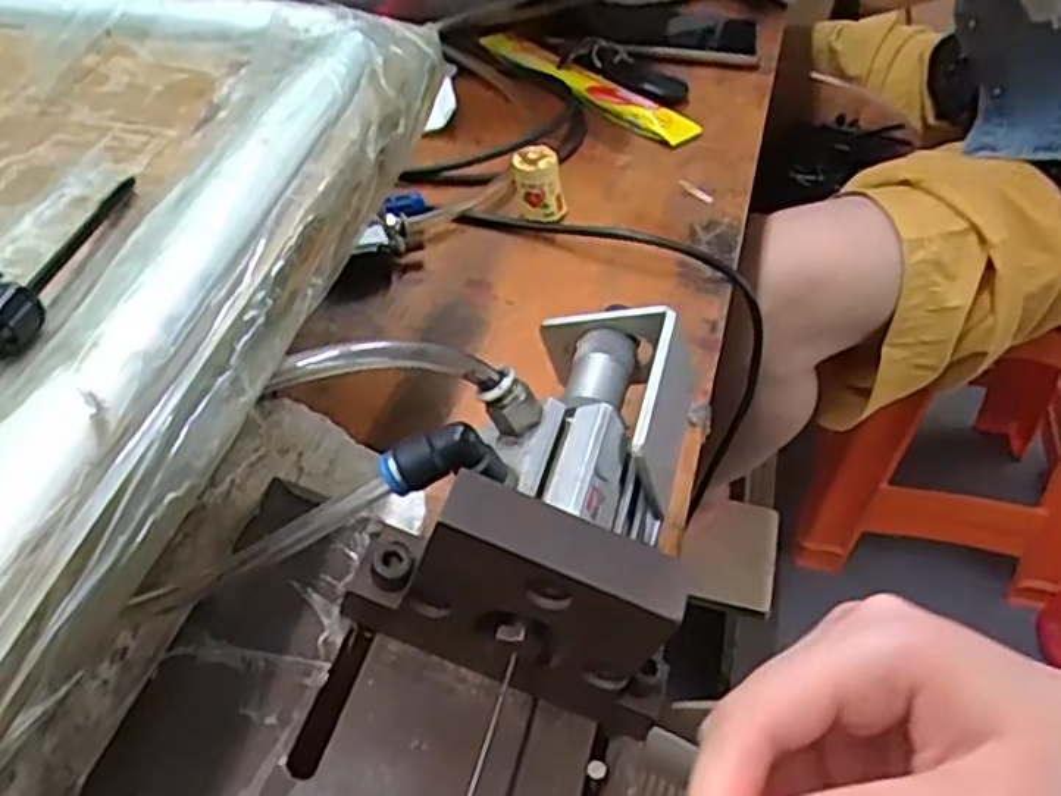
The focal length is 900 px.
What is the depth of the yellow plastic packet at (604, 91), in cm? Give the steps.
Edges: (480, 38), (692, 138)
Actual span ≈ 17.2 cm
Span in pixels = √((692 - 480)² + (138 - 38)²) = 234 px
Distance from the camera = focal length × actual span / span in pixels = 900 × 17.2 / 234 = 66.2 cm
